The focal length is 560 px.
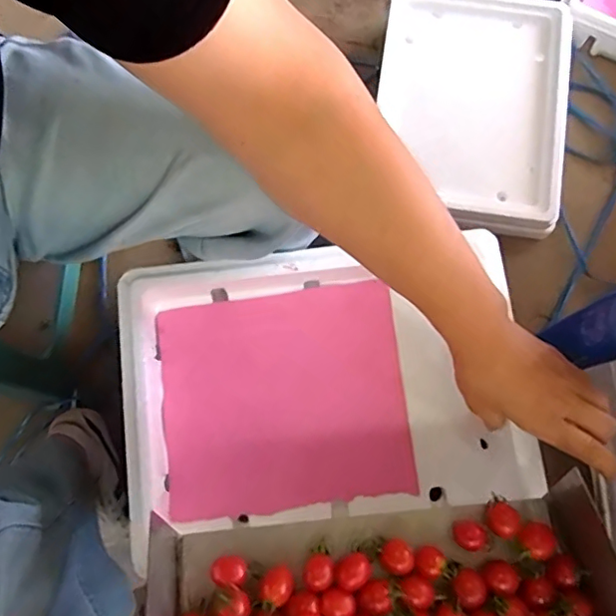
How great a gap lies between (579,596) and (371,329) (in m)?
0.271

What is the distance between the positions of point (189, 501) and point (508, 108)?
2.267ft

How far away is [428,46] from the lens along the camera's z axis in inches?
32.83

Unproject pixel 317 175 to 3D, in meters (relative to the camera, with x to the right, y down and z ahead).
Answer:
(0.005, -0.075, 0.323)

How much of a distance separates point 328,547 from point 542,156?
25.07 inches

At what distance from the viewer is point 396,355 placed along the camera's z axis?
53.7cm

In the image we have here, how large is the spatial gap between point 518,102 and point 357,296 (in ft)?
1.566

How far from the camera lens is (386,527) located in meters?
0.438

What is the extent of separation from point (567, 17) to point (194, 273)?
2.296ft

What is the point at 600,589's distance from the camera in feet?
1.250

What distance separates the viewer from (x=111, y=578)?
0.624 m

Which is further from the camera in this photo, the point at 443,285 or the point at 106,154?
the point at 106,154

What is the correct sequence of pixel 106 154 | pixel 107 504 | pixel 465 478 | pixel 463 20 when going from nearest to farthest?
pixel 106 154 → pixel 465 478 → pixel 107 504 → pixel 463 20

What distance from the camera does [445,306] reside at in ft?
1.267

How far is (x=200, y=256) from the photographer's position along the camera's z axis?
50.8cm

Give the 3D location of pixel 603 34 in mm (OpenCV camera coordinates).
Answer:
(455, -421, 861)

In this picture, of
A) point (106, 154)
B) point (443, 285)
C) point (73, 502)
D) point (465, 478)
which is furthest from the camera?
point (73, 502)

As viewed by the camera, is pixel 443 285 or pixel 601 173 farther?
pixel 601 173

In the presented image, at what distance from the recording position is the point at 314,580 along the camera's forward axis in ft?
1.335

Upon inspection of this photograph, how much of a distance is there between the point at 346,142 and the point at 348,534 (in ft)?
0.963

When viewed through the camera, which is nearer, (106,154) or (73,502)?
(106,154)

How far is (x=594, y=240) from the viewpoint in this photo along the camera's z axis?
0.874 meters

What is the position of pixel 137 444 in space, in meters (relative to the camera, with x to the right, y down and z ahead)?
(-0.143, 0.114, 0.476)
